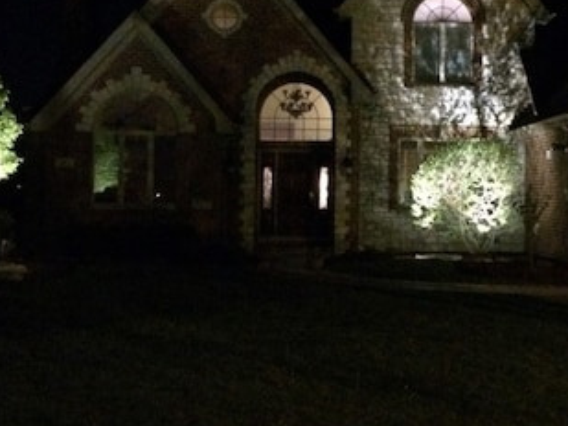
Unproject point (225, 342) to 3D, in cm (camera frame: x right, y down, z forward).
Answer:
(-57, 127, 1108)

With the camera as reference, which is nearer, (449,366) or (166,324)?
(449,366)

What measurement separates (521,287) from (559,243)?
11.6 feet

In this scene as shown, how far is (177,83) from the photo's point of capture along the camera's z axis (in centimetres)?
2162

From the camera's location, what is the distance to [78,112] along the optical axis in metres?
21.7

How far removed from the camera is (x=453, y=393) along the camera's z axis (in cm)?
860

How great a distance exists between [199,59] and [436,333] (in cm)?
1214

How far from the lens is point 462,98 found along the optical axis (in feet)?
73.3

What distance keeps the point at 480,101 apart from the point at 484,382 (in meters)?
13.9

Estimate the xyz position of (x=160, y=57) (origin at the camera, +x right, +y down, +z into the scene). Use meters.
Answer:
(-2.35, -2.99, 21.53)

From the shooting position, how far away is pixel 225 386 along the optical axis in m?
8.93

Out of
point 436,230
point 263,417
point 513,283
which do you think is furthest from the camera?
point 436,230

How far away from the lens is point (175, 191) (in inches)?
861

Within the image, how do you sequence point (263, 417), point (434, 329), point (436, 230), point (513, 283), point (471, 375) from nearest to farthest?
point (263, 417)
point (471, 375)
point (434, 329)
point (513, 283)
point (436, 230)

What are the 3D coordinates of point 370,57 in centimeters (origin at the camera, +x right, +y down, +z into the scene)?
(176, -318, 2252)

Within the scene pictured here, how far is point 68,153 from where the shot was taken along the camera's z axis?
2176cm

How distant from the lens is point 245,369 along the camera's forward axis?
9619 mm

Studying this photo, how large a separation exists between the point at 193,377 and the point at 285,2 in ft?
46.4

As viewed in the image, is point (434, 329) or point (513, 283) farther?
point (513, 283)

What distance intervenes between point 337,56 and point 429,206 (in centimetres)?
426

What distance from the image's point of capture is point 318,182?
23136mm

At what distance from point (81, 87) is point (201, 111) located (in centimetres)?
230

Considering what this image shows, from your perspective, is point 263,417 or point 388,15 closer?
point 263,417
